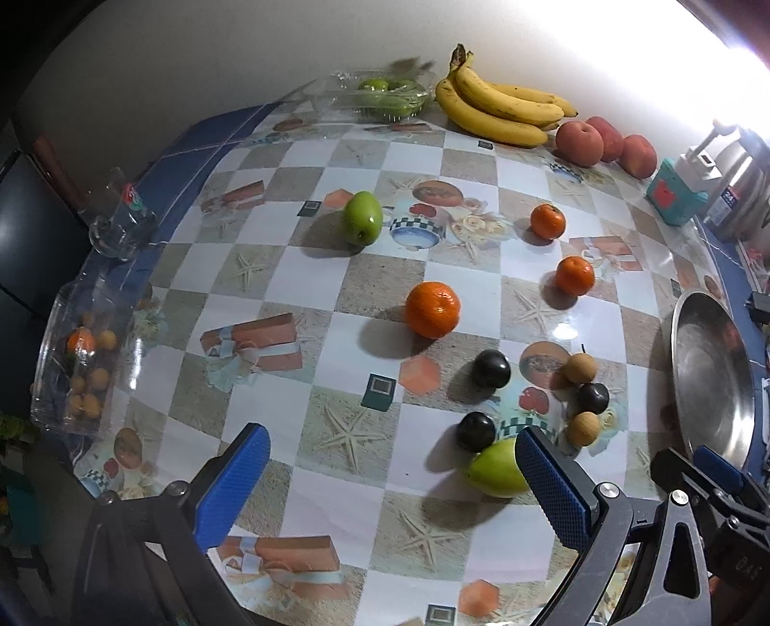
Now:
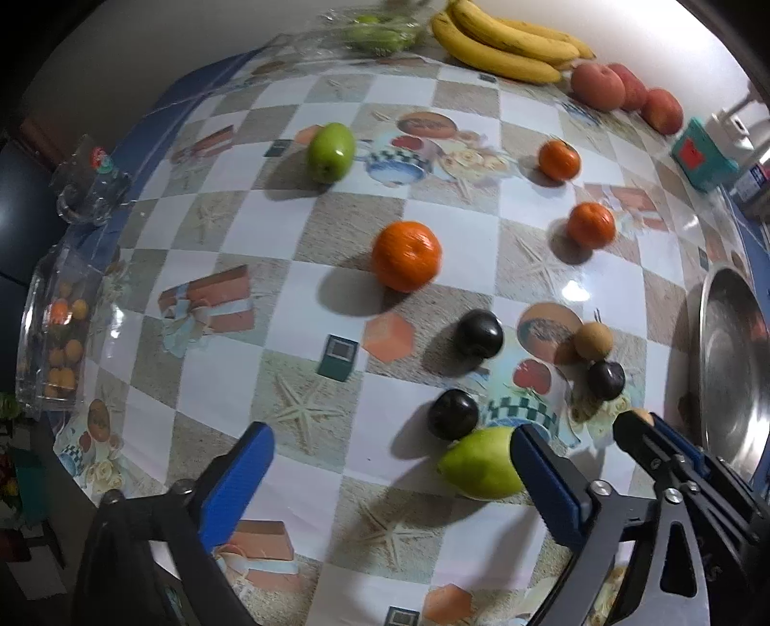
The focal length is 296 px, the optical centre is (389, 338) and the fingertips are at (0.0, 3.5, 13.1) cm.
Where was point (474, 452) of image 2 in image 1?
[496, 456]
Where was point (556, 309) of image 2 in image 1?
[549, 346]
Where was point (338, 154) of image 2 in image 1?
[371, 221]
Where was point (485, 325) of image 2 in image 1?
[496, 362]
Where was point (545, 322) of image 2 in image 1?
[541, 357]
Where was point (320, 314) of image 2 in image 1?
[361, 356]
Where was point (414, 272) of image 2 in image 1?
[441, 323]
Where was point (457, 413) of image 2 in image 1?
[479, 430]
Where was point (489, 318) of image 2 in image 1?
[499, 356]
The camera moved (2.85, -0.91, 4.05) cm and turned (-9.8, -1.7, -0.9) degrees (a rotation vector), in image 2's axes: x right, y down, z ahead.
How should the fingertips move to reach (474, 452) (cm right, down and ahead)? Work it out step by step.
Same point in image 1: (496, 456)
Lens distortion: too large to triangulate
Depth by eye ~ 12.7 cm
Right of the camera ~ 4.0 cm
Down from the camera ~ 5.3 cm
Offset = (right, down, depth) - fingertips = (4.0, 5.3, 12.7) - (0.0, 3.5, 13.1) = (4.0, 1.8, -0.4) cm
Would closing now pinch that exact spot? maybe
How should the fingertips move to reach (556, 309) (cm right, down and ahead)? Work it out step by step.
Same point in image 1: (549, 346)
Lens distortion: too large to triangulate
Depth by eye ~ 17.0 cm
Right of the camera ~ 10.8 cm
Down from the camera ~ -1.9 cm
Offset = (right, down, depth) - fingertips = (10.8, -1.9, 17.0) - (0.0, 3.5, 13.1) = (10.8, -5.4, 3.9) cm
Would closing now pinch that exact spot? no
